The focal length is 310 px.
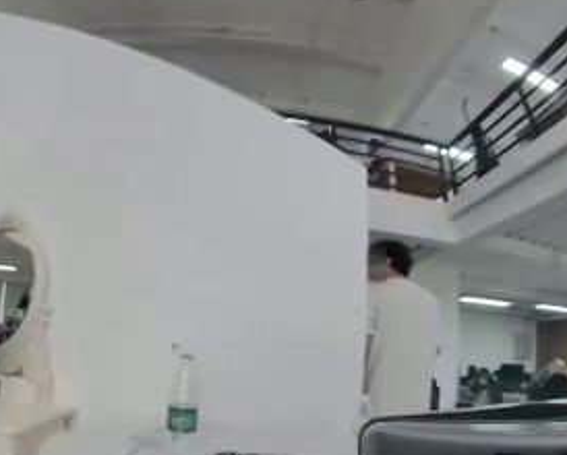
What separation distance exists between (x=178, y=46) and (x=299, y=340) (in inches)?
212.35

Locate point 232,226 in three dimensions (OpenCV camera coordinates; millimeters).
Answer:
(-222, -8, 1386)

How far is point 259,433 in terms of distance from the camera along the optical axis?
104.4cm

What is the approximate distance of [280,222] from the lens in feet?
4.719

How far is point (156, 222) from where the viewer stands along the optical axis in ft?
4.370

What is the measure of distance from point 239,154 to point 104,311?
958 mm

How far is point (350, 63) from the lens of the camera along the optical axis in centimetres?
519.1

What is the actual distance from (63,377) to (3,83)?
1.805 metres

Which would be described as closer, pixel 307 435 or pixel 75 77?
pixel 307 435

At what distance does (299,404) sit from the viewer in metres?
1.169

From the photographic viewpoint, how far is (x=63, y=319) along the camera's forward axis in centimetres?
111.6

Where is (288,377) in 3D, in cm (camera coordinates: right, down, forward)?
(3.6, 61.8, 120.4)

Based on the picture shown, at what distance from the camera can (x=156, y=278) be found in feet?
4.100

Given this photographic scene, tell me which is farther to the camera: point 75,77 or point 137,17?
point 137,17

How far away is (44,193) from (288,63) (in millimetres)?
4956

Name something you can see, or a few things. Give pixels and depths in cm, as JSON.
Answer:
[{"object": "table", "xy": [121, 449], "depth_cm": 68.3}]

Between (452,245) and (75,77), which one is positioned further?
(452,245)

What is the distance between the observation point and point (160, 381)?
3.621ft
